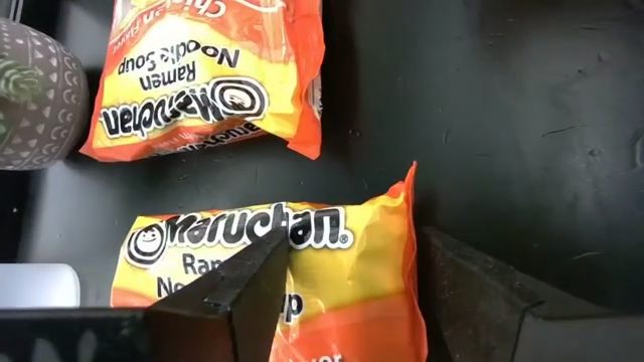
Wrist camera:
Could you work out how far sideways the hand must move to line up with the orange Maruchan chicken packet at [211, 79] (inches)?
Left: 2.2 inches.
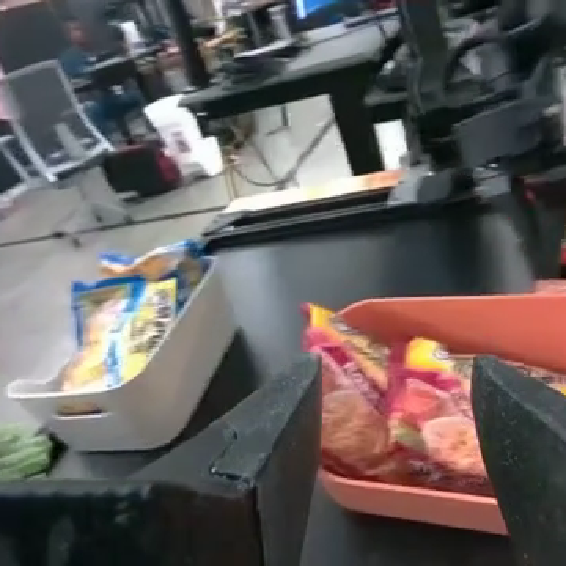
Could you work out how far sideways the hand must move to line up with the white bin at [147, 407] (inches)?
Left: 7.1 inches.
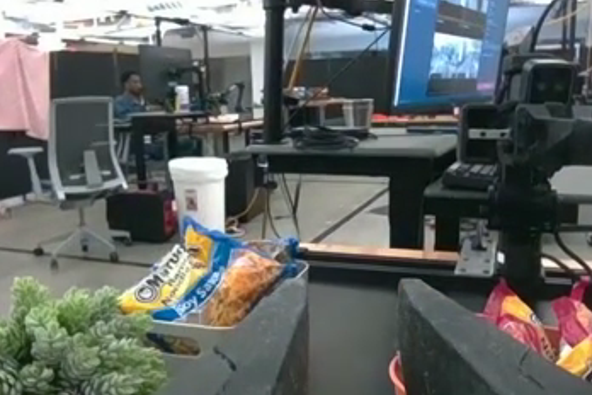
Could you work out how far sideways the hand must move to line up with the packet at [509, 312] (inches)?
Right: 5.3 inches.
